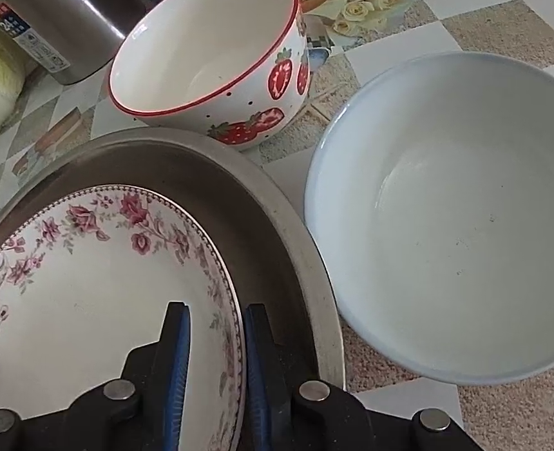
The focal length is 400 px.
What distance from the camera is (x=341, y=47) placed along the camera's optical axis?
224 millimetres

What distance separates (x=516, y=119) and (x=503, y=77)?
16mm

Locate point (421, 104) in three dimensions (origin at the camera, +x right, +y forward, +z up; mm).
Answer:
(57, 141, 45)

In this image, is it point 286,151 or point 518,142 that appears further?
point 286,151

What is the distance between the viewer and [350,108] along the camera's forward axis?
0.137 m

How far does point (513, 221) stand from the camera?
0.138 m

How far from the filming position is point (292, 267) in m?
0.115

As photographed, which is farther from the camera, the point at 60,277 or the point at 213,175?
the point at 60,277

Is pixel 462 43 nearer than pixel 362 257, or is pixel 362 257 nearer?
pixel 362 257

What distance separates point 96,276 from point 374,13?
8.99 inches

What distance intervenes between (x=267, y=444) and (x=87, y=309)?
0.463 ft

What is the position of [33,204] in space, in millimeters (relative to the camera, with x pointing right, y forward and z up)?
(-133, 188, 11)

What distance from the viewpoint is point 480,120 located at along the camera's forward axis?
0.138 metres

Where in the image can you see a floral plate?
(88, 291)

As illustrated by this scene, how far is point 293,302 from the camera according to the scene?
114 mm

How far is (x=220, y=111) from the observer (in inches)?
6.59

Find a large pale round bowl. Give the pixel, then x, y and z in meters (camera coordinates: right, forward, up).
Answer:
[475, 207], at (0.080, 0.145, 0.006)

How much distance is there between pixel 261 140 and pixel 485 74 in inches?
4.68

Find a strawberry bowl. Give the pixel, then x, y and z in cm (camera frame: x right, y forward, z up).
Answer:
(223, 59), at (-3.3, 24.7, 11.1)

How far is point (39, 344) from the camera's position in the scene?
6.86 inches

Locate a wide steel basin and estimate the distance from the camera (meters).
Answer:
(268, 220), 0.125 meters
